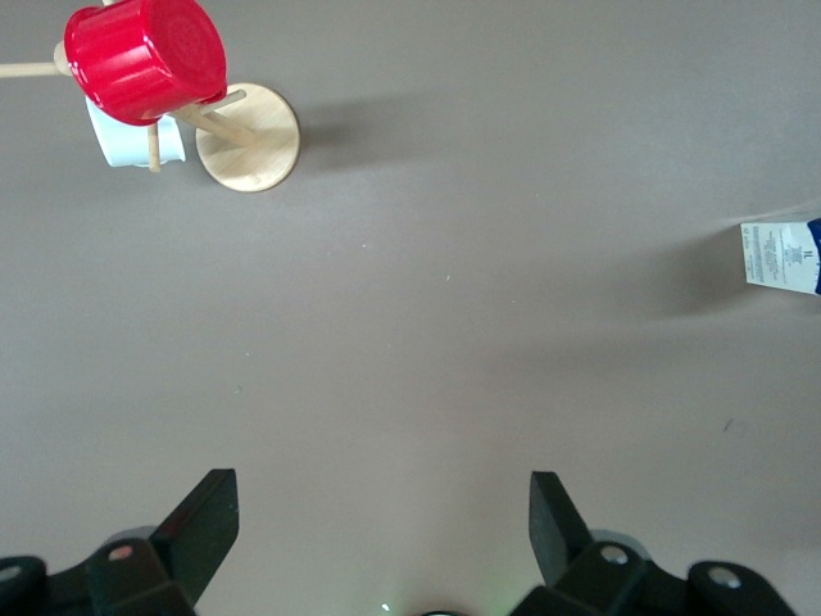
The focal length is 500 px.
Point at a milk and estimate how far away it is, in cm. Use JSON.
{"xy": [781, 258], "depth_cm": 51.6}
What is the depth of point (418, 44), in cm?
56.8
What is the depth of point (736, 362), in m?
0.602
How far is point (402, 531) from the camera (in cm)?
67.1
